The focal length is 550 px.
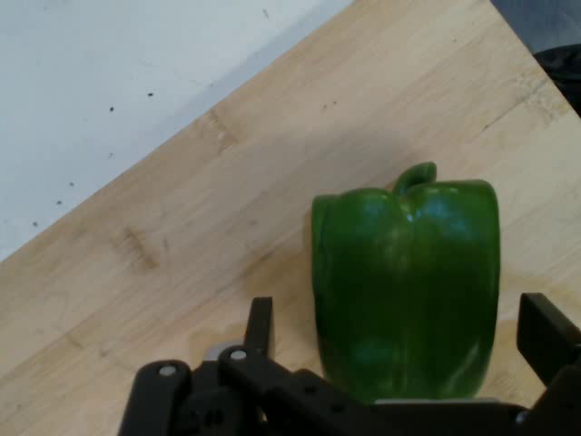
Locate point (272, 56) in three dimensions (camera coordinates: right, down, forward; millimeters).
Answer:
(-9, -76, 261)

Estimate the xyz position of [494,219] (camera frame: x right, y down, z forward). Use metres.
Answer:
(0.066, 0.001, 0.180)

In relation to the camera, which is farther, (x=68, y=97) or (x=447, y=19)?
(x=68, y=97)

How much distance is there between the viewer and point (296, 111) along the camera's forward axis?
0.246m

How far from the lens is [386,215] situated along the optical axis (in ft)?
0.572

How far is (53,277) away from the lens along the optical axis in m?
0.251

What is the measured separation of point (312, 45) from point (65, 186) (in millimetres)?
135

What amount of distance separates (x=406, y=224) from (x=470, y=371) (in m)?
0.054

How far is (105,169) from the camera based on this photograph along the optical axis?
265mm

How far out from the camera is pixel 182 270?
0.246 metres

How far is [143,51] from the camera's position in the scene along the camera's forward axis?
26.6 cm

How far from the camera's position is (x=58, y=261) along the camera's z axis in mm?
252

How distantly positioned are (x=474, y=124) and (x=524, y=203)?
3.9 cm

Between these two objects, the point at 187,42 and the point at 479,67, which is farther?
the point at 187,42

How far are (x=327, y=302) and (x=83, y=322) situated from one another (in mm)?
126

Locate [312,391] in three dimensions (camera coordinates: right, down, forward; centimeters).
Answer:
(0.4, 3.5, 11.1)

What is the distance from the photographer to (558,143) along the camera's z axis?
0.766 feet

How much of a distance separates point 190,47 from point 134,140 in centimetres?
5.2

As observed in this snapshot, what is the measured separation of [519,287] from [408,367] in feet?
0.257

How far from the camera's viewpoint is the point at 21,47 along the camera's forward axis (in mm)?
271
